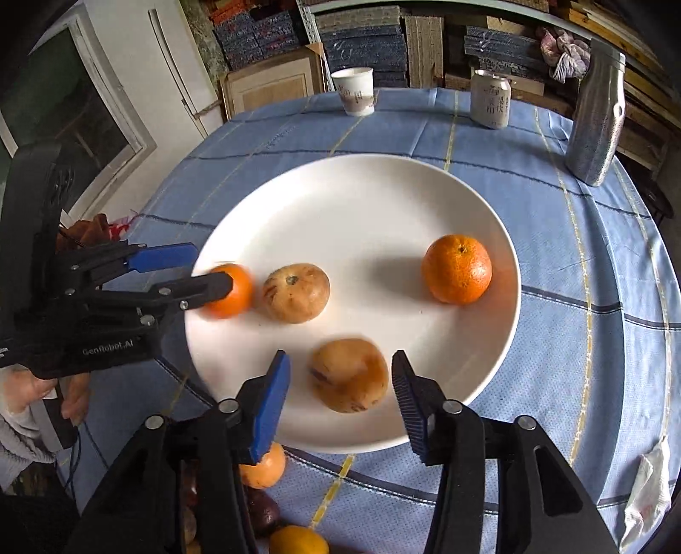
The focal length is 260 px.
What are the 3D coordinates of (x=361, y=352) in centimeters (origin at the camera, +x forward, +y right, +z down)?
(13.1, 1.0, 3.1)

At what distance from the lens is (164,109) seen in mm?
876

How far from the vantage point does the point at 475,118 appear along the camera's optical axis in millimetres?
309

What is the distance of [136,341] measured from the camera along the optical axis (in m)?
0.09

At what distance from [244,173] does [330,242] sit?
0.23 meters

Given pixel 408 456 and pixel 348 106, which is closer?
pixel 408 456

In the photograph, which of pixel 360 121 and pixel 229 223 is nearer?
pixel 229 223

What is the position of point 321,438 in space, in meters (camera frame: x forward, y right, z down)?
(0.125, -0.012, 0.080)

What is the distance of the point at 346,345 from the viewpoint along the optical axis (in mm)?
134

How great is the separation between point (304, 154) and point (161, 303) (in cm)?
30.9

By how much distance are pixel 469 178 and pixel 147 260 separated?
319mm

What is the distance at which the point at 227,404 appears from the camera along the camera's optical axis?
0.07m

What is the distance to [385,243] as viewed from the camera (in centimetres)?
21.4

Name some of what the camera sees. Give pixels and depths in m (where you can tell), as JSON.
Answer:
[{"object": "brown fruit", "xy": [349, 375], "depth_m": 0.126}, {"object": "white plate", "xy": [490, 205]}]

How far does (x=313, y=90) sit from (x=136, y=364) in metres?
1.30

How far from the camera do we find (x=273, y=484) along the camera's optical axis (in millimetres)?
139

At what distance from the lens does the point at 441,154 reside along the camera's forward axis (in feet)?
0.92

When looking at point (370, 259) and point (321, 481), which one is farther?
point (370, 259)
